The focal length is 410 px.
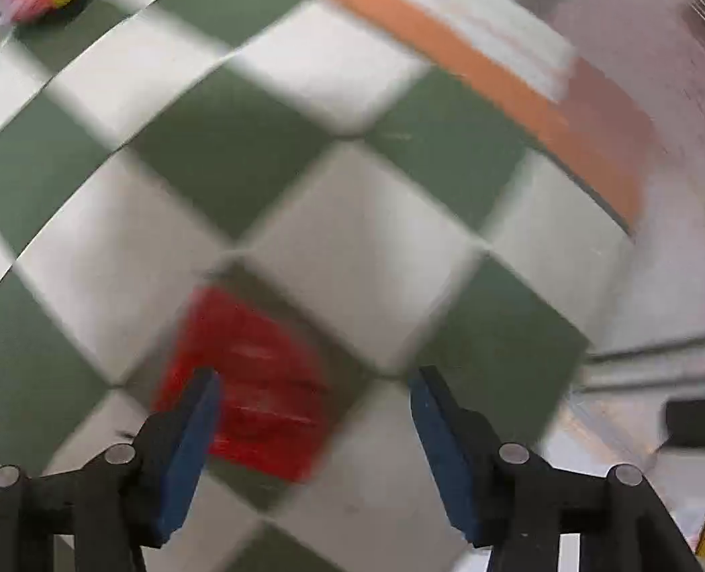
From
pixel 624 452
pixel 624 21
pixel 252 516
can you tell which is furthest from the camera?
pixel 624 452

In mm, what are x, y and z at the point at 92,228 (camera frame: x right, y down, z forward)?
(-117, -25, 157)

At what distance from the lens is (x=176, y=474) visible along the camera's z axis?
0.069m

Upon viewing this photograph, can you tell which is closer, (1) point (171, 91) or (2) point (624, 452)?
(1) point (171, 91)

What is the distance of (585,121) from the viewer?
0.757 ft

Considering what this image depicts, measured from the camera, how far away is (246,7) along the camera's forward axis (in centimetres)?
20.4

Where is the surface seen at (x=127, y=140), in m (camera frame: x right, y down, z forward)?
(-0.111, -0.072, 0.170)

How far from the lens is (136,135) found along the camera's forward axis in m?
0.172

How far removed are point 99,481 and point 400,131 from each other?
0.193 meters

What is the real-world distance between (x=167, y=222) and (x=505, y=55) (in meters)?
0.236

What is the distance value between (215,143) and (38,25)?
19.2 cm

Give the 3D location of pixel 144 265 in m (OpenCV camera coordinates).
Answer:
(-0.088, -0.008, 0.158)

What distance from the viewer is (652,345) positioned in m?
0.619

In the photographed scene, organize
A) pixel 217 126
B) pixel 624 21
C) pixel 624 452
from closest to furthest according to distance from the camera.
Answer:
pixel 217 126, pixel 624 21, pixel 624 452

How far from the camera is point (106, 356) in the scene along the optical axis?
0.145 meters

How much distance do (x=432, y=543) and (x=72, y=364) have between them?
17.2 cm

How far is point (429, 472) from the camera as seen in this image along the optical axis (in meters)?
0.157

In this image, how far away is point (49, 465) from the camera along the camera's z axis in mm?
128

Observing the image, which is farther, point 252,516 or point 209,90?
point 209,90

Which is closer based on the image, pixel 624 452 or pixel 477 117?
pixel 477 117

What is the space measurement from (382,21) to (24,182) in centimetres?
23.0

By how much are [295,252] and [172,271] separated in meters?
0.053

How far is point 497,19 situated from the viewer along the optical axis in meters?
0.243
